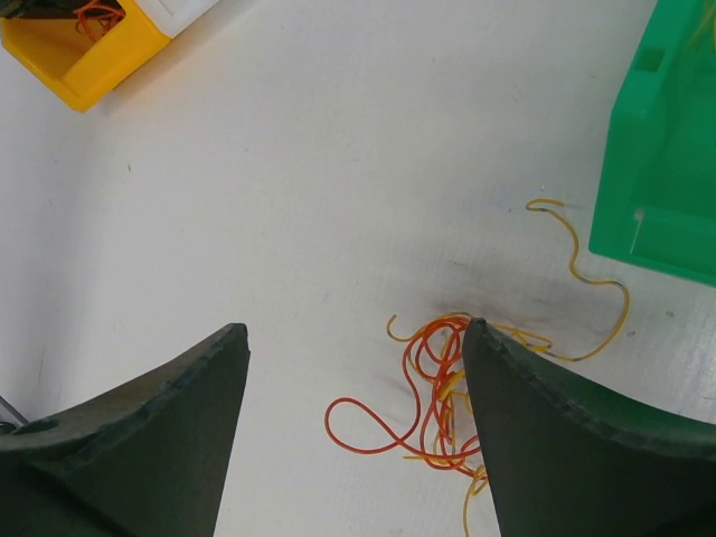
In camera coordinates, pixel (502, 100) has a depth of 24 cm.
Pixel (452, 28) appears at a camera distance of 26 cm.
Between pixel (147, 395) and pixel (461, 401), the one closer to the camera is pixel (147, 395).
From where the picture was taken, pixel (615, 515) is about 6 cm away.
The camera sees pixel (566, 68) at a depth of 23 cm.
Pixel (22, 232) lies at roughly 51 cm from the camera.
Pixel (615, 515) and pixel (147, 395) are 8 cm apart.
